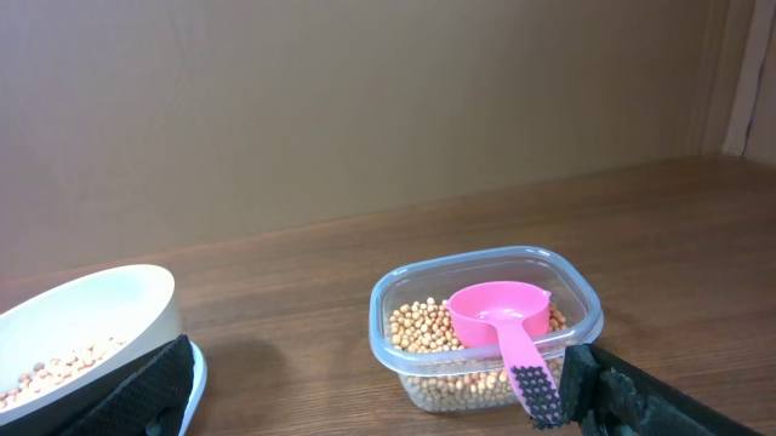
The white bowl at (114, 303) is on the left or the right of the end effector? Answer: Left
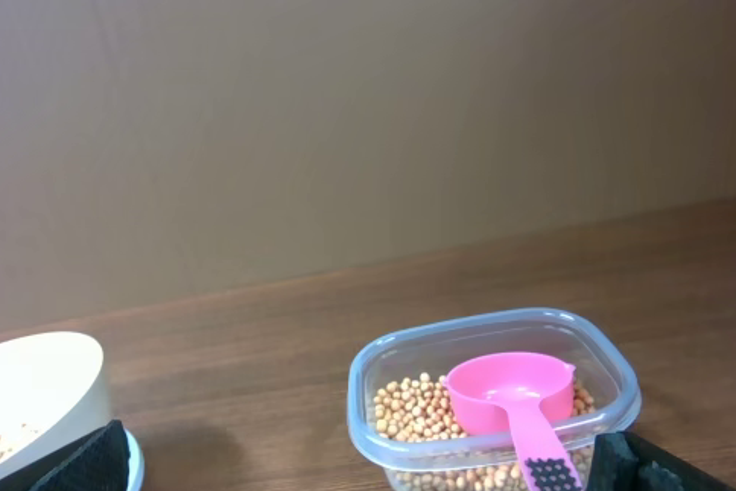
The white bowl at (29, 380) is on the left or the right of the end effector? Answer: Left
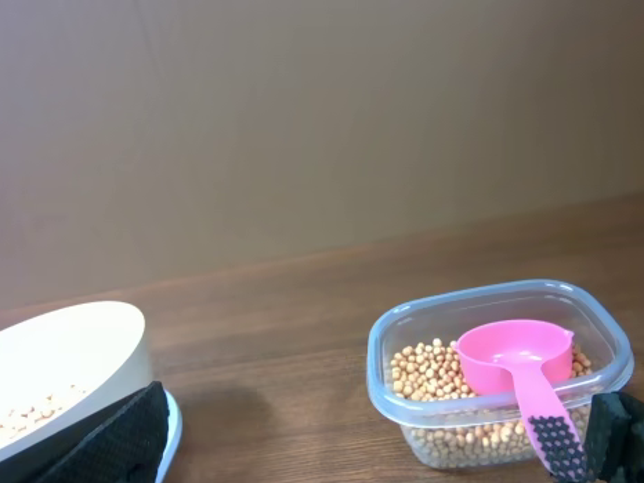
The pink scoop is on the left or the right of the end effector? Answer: Right
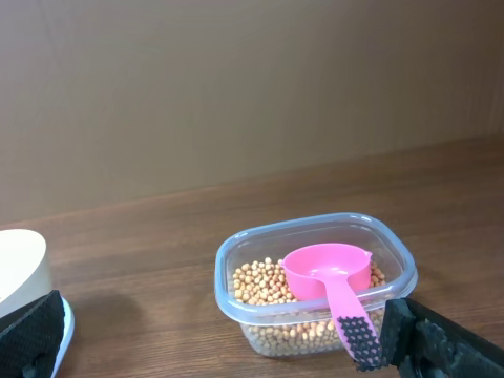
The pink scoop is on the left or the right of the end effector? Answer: Right
